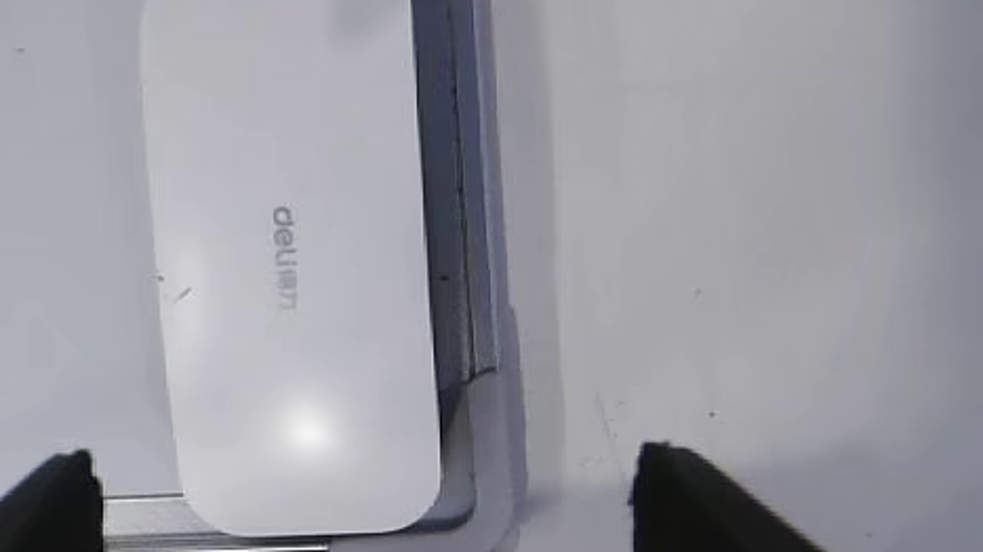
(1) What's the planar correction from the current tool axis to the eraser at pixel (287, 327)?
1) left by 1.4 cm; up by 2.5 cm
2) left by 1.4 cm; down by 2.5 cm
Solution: 2)
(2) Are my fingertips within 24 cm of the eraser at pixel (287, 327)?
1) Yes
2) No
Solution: 1)
